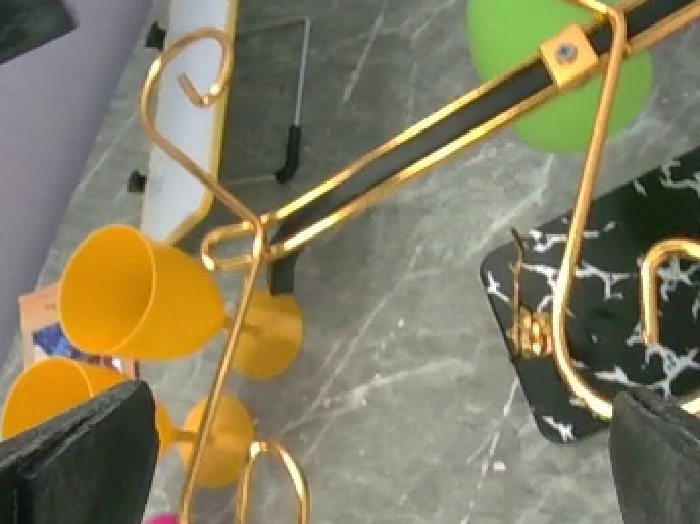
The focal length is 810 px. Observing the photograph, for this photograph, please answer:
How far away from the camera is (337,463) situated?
58.3 cm

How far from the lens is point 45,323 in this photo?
30.21 inches

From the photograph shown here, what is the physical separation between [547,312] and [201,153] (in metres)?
0.258

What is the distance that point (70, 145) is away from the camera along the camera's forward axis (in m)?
0.852

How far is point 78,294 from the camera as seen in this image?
1.778 ft

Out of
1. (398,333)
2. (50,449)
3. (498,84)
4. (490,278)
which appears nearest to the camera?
(50,449)

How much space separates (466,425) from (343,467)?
3.94 inches

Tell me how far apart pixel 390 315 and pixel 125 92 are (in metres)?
0.397

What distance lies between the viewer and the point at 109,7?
849 mm

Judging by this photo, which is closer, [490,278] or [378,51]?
[490,278]

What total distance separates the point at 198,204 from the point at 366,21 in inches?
9.70

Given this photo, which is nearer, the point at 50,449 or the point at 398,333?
the point at 50,449

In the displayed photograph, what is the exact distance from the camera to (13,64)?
0.783 m

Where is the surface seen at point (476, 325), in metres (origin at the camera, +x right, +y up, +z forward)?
(0.089, -0.044, 0.556)

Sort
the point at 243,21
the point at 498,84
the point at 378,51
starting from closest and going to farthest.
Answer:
the point at 498,84, the point at 378,51, the point at 243,21

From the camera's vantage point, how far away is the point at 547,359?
0.505 meters

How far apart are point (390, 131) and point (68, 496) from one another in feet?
1.821

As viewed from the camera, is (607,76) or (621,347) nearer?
(607,76)

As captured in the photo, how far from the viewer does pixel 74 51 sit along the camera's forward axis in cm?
82.9

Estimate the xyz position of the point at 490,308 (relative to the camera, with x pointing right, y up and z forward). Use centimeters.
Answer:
(9.7, -3.3, 54.8)

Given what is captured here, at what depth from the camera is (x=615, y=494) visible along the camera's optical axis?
477 mm

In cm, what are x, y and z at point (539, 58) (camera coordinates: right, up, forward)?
(6.3, 6.8, 26.7)

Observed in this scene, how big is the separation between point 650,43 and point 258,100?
1.675 feet
